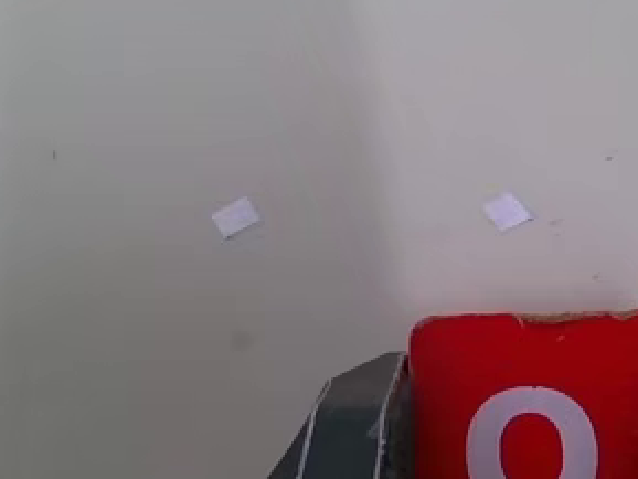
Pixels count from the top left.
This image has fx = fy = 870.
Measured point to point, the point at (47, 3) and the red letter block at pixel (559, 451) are 10.4 cm apart.
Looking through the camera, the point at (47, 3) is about 14.3 cm away.
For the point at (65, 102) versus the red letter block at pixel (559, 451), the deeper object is the point at (65, 102).
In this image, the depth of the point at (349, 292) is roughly 11.6 cm.
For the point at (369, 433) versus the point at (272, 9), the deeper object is the point at (272, 9).
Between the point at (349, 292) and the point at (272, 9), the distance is 4.7 cm.
